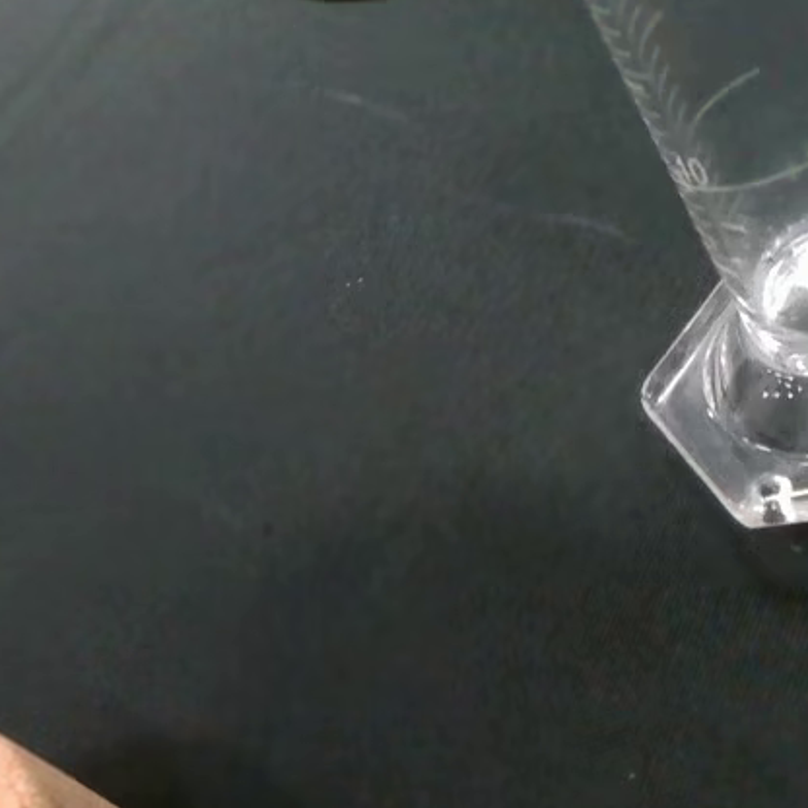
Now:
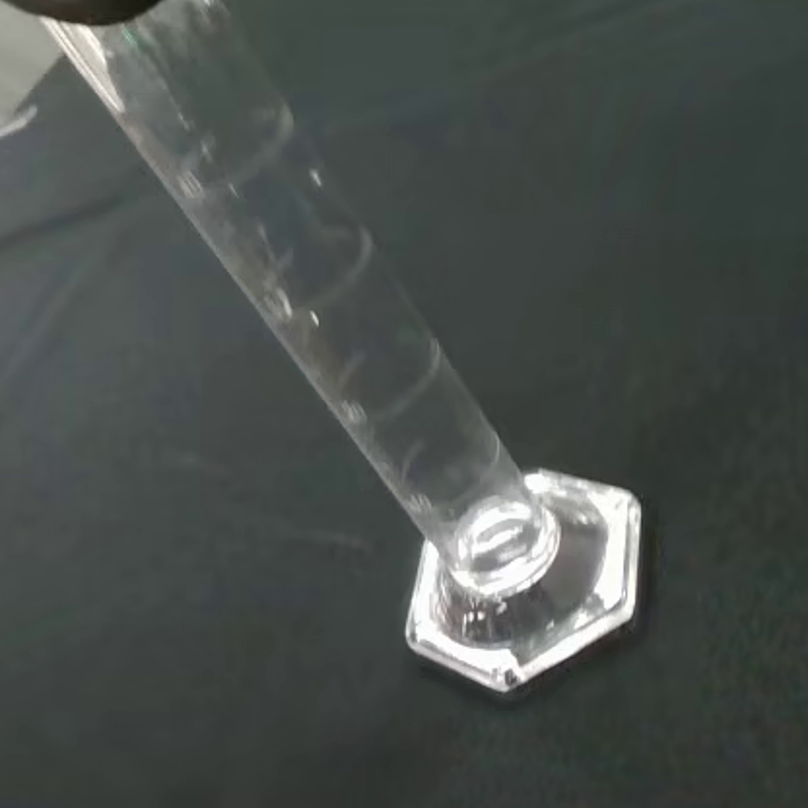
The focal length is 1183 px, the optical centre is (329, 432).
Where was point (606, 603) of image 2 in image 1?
out of view
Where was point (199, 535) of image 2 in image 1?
[357, 197]
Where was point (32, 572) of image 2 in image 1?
[125, 226]
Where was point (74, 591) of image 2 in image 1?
[178, 257]
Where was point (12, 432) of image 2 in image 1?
[120, 49]
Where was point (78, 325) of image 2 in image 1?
out of view
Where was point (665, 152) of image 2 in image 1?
out of view
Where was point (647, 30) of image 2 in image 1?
out of view
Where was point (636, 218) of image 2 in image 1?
out of view
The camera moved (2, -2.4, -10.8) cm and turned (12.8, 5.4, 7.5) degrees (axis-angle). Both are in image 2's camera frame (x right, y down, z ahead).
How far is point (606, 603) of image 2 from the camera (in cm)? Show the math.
In image 1: out of view, so can't triangulate
Estimated depth ≈ 26.6 cm
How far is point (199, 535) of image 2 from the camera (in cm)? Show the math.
In image 1: (357, 197)
Lens distortion: small
With the camera's turn undone = (357, 197) rotated by (-12.8, -5.4, -7.5) degrees = (232, 469)
Shift in y = 469 - 535 = -66 px
Pixels from centre = 469 - 432 = 37 px
Depth = (focal length * move down - pixels from centre * move ahead) / shift = (1183 * (-2.4) - 37 * (-10.8)) / (-66) = (-2839.2 - (-399.6)) / (-66) = -2439.6 / (-66) = 37.0 cm
